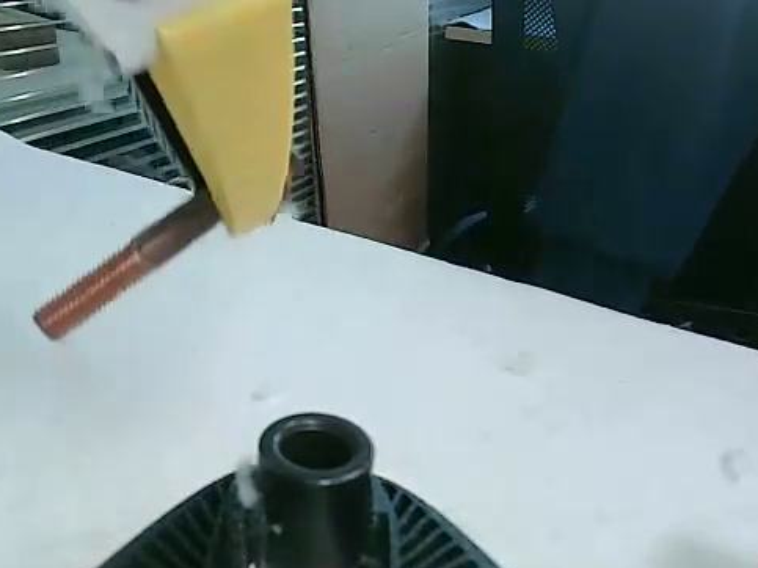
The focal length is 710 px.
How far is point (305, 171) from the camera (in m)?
1.092
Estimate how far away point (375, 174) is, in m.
1.280
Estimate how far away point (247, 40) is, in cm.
11.9
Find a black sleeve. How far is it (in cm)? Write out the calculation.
Location: (311, 517)
Opposite edges: (262, 524), (371, 524)
Size in the image = 371 − 262 = 109 px
Real size ≈ 2.0 cm
Depth = focal length × real size ÷ size in the image = 710 × 2.0 ÷ 109 = 13.0 cm
